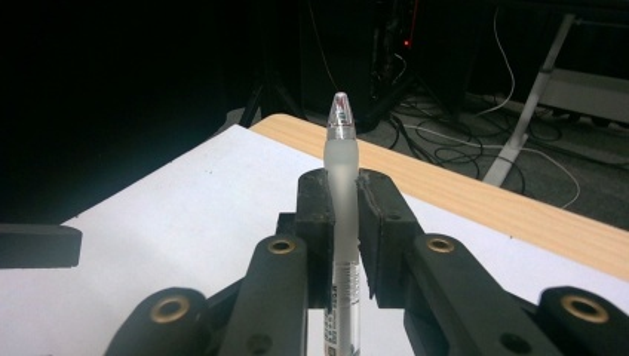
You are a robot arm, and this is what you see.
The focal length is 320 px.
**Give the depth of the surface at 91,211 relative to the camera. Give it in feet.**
1.2 feet

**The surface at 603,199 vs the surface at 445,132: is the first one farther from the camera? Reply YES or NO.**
NO

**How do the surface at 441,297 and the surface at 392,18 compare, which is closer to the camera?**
the surface at 441,297

